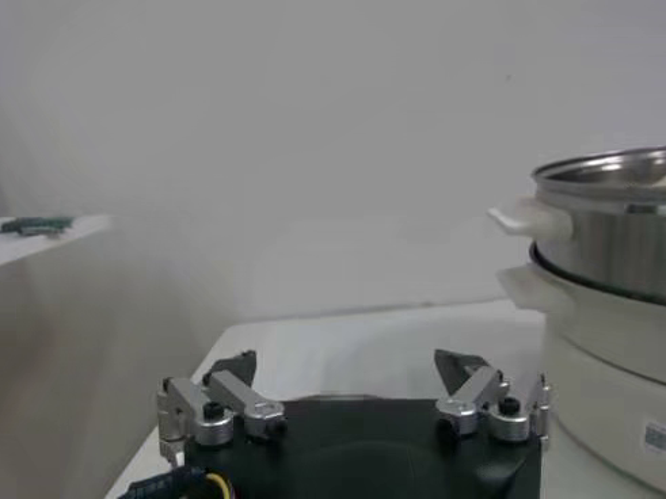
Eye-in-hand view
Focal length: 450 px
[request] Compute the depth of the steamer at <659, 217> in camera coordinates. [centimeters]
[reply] 26.5 cm.
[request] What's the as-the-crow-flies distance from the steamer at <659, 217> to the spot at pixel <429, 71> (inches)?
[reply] 16.8 in.
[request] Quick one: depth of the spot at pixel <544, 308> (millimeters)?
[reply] 349 mm.
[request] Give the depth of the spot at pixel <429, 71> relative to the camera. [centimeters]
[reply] 62.0 cm.
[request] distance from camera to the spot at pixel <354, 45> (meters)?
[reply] 0.617 m.
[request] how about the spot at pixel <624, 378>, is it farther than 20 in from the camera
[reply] No.
